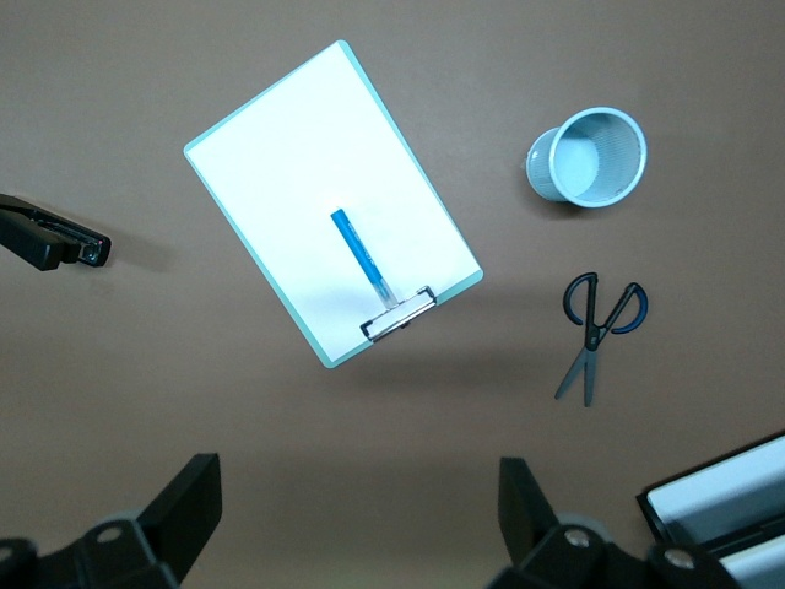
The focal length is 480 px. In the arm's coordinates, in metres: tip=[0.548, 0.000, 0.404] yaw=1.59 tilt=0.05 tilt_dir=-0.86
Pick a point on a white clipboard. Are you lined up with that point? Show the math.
White clipboard: pixel (333, 198)
Where the gripper would land: (396, 297)
Error right in the picture ≈ -0.072 m
Error up in the picture ≈ 0.114 m
Picture right, in the arm's axes = (cos(yaw), sin(yaw)) = (cos(1.59), sin(1.59)) = (-0.019, 1.000)
Picture up, in the arm's axes = (-sin(yaw), cos(yaw)) = (-1.000, -0.019)
Move = error right × picture right + error up × picture up = -0.072 × (-0.019, 1.000) + 0.114 × (-1.000, -0.019) = (-0.113, -0.074) m
New position = tip + move = (0.548, 0.000) + (-0.113, -0.074) = (0.435, -0.074) m
Length of the move = √((-0.113)² + (-0.074)²) = 0.135 m
Lined up (within 0.02 m)? 0.135 ≥ 0.02, so no
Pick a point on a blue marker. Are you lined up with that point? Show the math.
Blue marker: pixel (362, 257)
Where the gripper would land: (396, 297)
Error right in the picture ≈ -0.037 m
Error up in the picture ≈ 0.049 m
Picture right, in the arm's axes = (cos(yaw), sin(yaw)) = (cos(1.59), sin(1.59)) = (-0.019, 1.000)
Picture up, in the arm's axes = (-sin(yaw), cos(yaw)) = (-1.000, -0.019)
Move = error right × picture right + error up × picture up = -0.037 × (-0.019, 1.000) + 0.049 × (-1.000, -0.019) = (-0.048, -0.038) m
New position = tip + move = (0.548, 0.000) + (-0.048, -0.038) = (0.500, -0.038) m
Length of the move = √((-0.048)² + (-0.038)²) = 0.061 m
Lined up (within 0.02 m)? 0.061 ≥ 0.02, so no
